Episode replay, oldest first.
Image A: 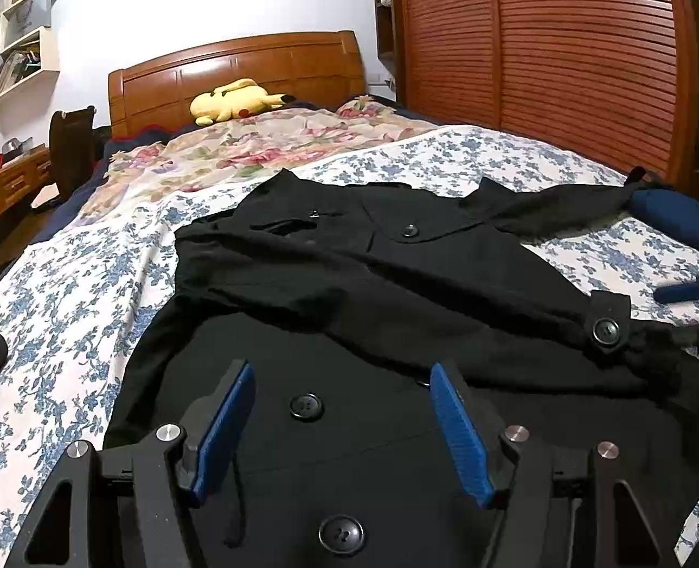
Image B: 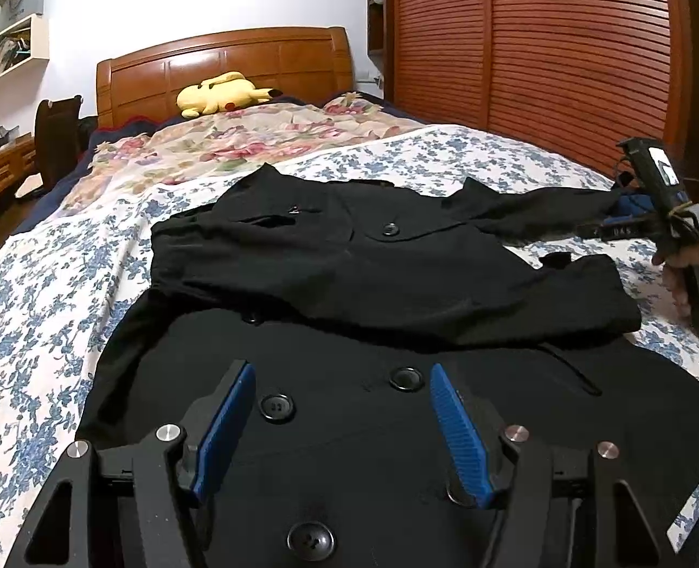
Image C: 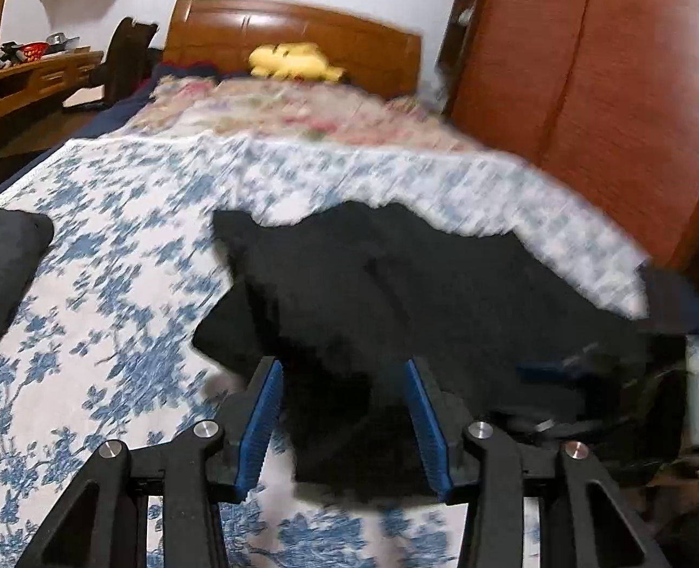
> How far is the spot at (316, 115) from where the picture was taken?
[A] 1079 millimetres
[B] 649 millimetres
A
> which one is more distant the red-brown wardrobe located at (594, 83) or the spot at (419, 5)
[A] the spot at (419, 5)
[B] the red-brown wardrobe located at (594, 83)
A
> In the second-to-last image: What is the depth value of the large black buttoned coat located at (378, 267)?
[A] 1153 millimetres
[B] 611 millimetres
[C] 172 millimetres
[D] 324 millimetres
D
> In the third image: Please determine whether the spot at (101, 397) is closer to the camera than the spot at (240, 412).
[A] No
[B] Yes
A
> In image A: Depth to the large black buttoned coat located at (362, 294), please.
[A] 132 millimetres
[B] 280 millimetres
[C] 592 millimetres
B
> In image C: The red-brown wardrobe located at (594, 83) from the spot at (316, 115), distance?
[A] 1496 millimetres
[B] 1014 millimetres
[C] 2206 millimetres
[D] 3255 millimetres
B
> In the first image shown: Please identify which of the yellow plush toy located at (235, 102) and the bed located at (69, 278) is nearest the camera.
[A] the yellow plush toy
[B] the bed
B
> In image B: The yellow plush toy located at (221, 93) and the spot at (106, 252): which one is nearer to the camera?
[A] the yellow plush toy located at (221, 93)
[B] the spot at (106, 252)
B
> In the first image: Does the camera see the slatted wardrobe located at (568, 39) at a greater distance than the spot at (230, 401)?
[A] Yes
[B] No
A
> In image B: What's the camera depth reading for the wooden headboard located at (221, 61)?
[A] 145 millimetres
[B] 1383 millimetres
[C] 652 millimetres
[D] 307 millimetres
B
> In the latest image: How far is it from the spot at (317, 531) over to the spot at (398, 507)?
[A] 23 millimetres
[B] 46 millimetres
B
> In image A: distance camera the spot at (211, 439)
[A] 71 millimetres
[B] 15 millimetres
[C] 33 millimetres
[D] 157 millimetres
A
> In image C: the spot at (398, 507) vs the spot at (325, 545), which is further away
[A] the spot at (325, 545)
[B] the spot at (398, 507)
B
